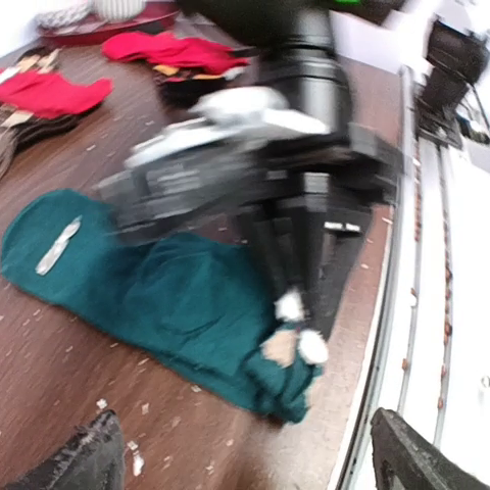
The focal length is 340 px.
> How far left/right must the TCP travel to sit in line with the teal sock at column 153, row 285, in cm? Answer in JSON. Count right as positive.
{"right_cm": -5.5}
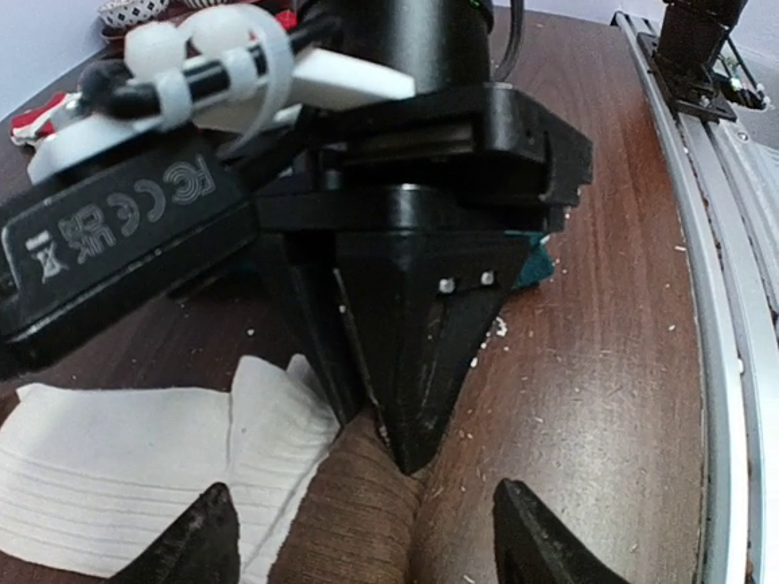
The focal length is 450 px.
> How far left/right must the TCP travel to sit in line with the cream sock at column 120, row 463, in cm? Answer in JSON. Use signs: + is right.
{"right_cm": -9.8}
